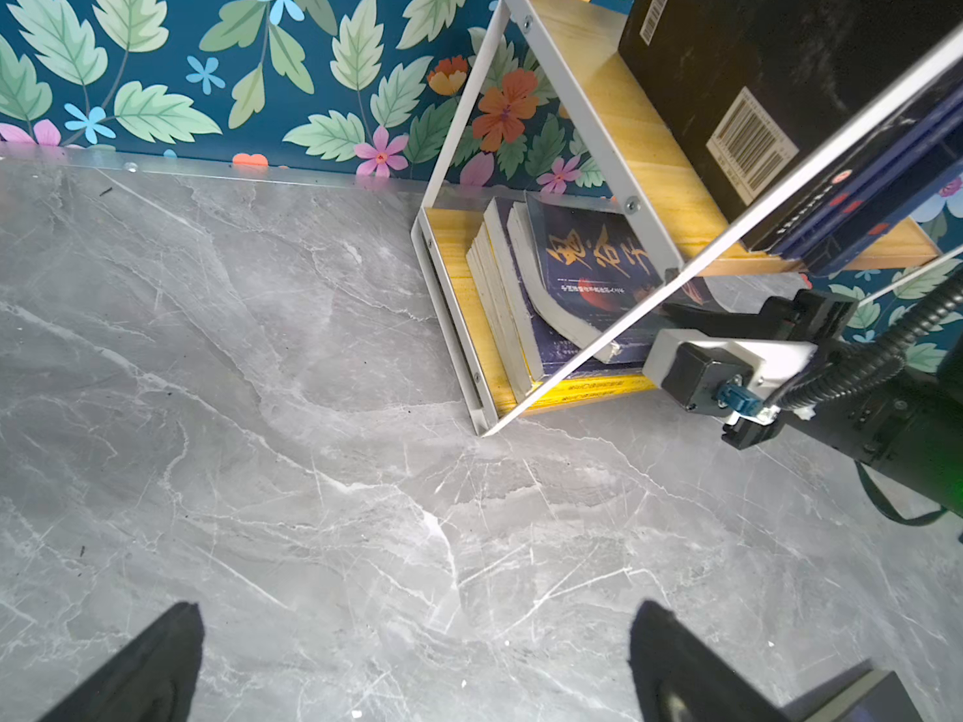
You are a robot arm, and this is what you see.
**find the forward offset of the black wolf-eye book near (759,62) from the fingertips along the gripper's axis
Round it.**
16 centimetres

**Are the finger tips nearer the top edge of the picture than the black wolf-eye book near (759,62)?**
No

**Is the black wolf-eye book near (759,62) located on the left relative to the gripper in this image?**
No

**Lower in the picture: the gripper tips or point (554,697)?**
Point (554,697)

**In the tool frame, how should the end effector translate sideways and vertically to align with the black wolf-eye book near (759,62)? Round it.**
Right: 15 centimetres, up: 12 centimetres

